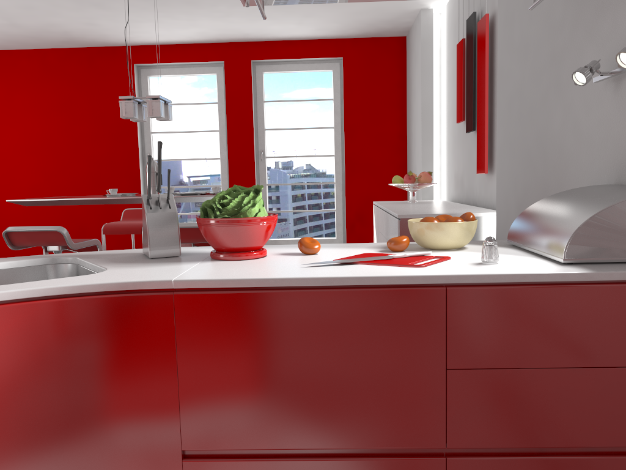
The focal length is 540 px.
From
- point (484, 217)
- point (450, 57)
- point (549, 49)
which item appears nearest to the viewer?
point (549, 49)

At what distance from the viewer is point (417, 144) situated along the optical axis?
17.3ft

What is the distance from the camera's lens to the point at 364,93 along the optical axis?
233 inches

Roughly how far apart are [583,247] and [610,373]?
28 centimetres

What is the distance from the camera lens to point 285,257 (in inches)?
58.7

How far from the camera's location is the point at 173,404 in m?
1.23

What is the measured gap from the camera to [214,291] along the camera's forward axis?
1.20 metres

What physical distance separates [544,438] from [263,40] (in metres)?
5.44

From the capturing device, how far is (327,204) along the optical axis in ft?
20.3

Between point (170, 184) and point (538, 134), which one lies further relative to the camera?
point (170, 184)

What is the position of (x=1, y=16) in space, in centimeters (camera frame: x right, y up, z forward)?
(-277, 194, 482)

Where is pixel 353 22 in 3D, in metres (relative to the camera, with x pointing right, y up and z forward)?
(0.40, 2.07, 5.30)

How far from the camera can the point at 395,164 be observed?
5.99 metres

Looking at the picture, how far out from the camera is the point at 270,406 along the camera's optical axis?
122 cm

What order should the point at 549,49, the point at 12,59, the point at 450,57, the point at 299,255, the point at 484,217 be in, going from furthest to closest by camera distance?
the point at 12,59 > the point at 450,57 > the point at 484,217 > the point at 549,49 > the point at 299,255

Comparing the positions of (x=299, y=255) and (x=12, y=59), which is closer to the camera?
(x=299, y=255)

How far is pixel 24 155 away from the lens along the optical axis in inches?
241

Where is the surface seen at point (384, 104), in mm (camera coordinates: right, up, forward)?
(779, 1428, 5933)

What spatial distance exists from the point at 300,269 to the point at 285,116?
5.03 m

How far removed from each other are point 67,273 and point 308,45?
4.83 m

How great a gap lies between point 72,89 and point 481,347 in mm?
6010

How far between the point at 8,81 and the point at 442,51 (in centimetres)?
471

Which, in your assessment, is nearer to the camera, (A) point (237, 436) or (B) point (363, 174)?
(A) point (237, 436)
